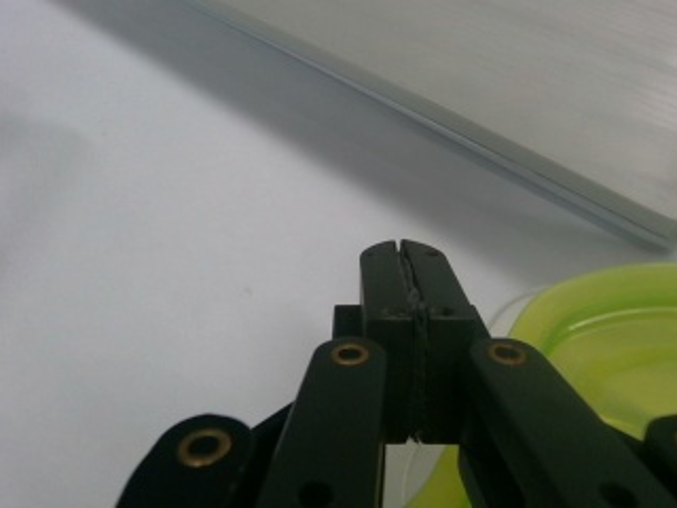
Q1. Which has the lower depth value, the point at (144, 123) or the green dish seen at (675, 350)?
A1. It's the green dish seen at (675, 350).

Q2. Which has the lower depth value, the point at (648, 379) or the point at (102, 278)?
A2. It's the point at (648, 379).

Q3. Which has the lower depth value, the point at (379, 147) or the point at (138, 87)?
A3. It's the point at (379, 147).

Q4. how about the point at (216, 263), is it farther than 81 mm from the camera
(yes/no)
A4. Yes

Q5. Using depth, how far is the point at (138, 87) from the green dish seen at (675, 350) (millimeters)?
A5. approx 249 mm

